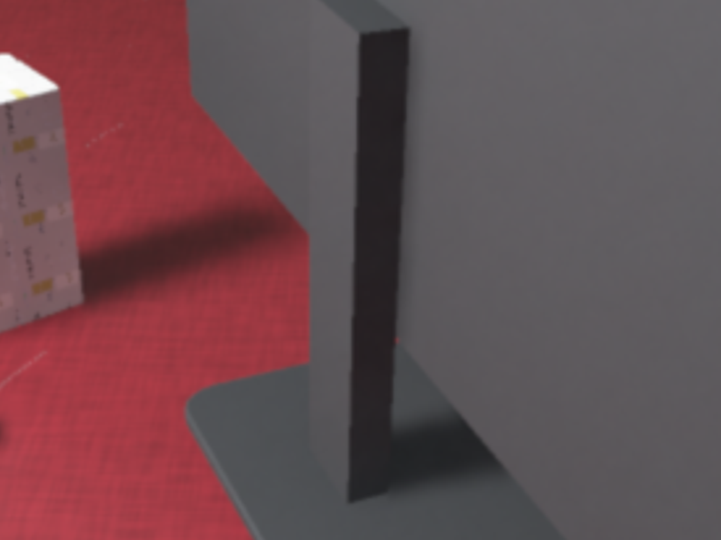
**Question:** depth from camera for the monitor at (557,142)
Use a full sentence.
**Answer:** The distance from the camera to the monitor at (557,142) comes out to 0.514 m.

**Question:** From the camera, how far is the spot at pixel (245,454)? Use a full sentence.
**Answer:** The spot at pixel (245,454) sits 0.775 m from the camera.

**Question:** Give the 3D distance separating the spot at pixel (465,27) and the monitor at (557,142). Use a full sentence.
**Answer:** The actual distance between the spot at pixel (465,27) and the monitor at (557,142) is close to 0.079 m.

